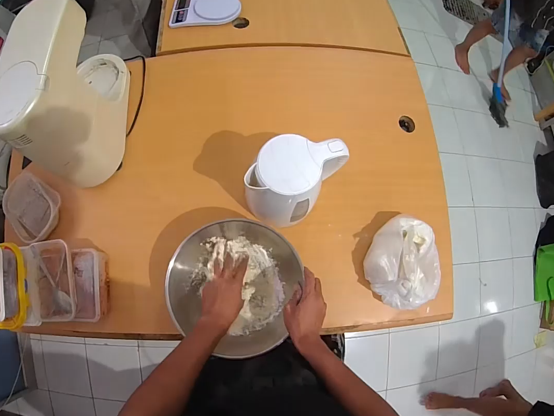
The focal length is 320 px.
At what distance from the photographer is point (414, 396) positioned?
49.95 inches

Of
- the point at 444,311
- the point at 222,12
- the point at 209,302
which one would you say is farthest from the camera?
the point at 222,12

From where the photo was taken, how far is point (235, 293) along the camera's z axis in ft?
1.917

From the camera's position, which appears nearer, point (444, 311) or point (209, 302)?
point (209, 302)

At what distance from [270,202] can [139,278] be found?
34.0 cm

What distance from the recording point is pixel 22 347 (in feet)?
3.665

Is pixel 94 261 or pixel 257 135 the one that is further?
pixel 257 135

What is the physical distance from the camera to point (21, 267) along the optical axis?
50.3 cm

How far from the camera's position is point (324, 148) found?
518 millimetres

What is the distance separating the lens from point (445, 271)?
71.0 centimetres

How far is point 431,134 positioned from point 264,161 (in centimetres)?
53.3

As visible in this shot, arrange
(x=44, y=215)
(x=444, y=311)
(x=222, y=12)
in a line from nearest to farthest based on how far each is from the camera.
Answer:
(x=44, y=215) < (x=444, y=311) < (x=222, y=12)

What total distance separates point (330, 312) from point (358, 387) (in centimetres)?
27.7

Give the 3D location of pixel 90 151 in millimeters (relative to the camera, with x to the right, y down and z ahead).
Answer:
(-370, -127, 563)

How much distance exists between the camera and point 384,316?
2.208 feet

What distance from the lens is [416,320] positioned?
2.251ft

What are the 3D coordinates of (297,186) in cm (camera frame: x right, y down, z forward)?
(3.3, -3.4, 50.6)

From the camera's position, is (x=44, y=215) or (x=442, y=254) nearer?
(x=44, y=215)

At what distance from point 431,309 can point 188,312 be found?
57.7cm

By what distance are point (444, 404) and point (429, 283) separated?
1129 mm

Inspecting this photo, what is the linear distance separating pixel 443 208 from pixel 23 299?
1.006m

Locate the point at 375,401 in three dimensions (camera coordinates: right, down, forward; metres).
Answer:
(0.153, 0.269, 0.383)

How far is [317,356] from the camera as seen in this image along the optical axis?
1.569ft
